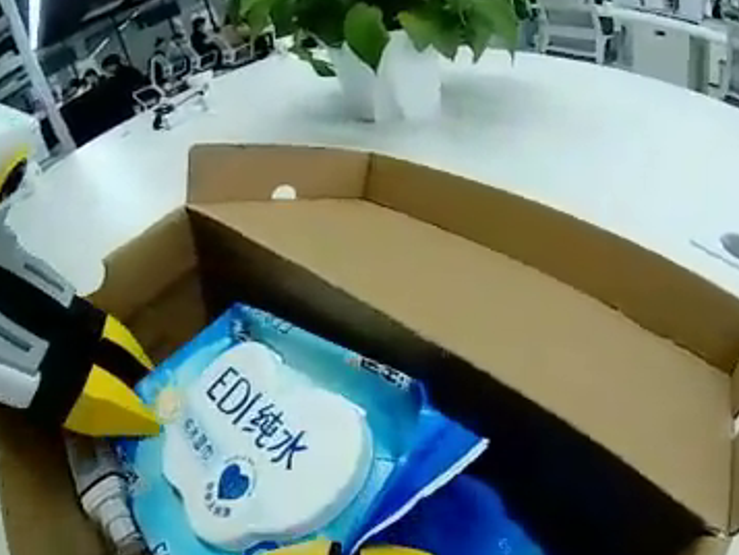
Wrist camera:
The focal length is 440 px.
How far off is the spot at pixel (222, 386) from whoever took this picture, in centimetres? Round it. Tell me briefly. Estimated at 18 cm.
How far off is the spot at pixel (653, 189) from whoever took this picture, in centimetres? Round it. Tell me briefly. Estimated at 35 cm.
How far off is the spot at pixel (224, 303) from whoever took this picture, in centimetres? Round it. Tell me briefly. Estimated at 26 cm.
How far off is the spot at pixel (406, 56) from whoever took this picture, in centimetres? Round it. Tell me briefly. Estimated at 51 cm.
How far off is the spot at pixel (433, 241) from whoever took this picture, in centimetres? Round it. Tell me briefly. Estimated at 27 cm.
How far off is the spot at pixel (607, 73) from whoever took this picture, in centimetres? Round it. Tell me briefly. Estimated at 71 cm.
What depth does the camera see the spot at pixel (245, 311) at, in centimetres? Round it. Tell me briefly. 20 cm, roughly.
